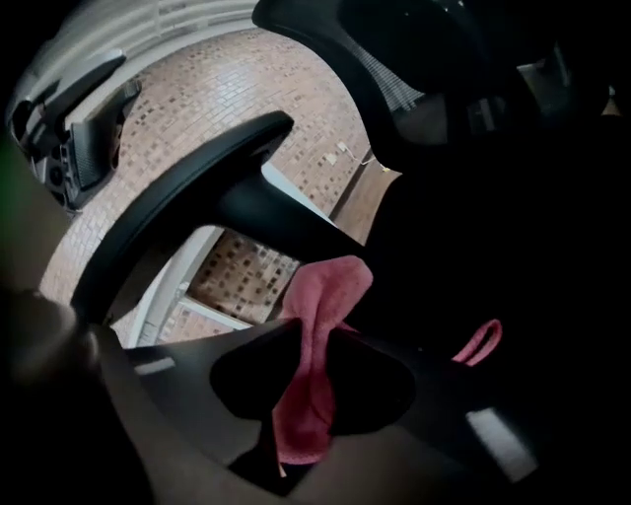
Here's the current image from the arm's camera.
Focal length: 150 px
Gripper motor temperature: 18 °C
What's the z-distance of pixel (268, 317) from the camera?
roughly 106.5 centimetres
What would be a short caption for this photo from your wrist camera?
Gripper holding a pink cloth
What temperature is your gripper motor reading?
18 °C
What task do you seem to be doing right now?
Picking up or moving a cloth
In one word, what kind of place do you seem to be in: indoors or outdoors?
Indoors
